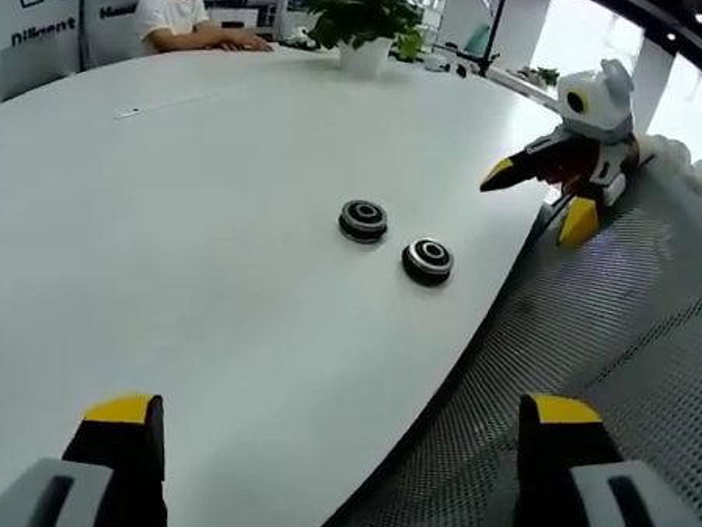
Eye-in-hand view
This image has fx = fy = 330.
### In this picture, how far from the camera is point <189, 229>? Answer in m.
about 0.266 metres

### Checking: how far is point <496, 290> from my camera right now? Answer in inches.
about 11.1 inches

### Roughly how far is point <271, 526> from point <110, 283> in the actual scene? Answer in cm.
about 20.3 centimetres

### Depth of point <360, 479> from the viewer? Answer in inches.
about 6.0 inches

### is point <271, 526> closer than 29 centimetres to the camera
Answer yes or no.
yes

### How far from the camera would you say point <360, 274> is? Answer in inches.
about 10.5 inches

